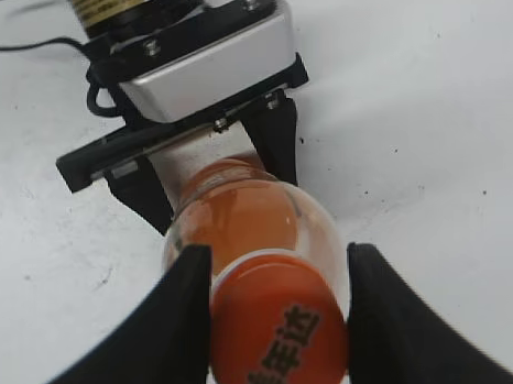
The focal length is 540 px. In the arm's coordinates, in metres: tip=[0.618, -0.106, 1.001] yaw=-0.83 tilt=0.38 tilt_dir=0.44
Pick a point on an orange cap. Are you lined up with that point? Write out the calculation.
Orange cap: at (279, 347)
Where the gripper would land: (281, 290)
Offset right in the picture ~ -0.002 m
Offset up in the picture ~ -0.008 m
Picture right, in the arm's axes = (cos(yaw), sin(yaw)) = (cos(-0.83), sin(-0.83)) = (0.675, -0.738)
Picture up, in the arm's axes = (-sin(yaw), cos(yaw)) = (0.738, 0.675)
Move = offset right * picture right + offset up * picture up = -0.002 * (0.675, -0.738) + (-0.008) * (0.738, 0.675) = (-0.007, -0.004) m
Goal = tip + move = (0.618, -0.106) + (-0.007, -0.004) = (0.611, -0.110) m
Distance to move = sqrt((-0.007)**2 + (-0.004)**2) = 0.008 m
Lined up (within 0.02 m)? 0.008 < 0.02, so yes
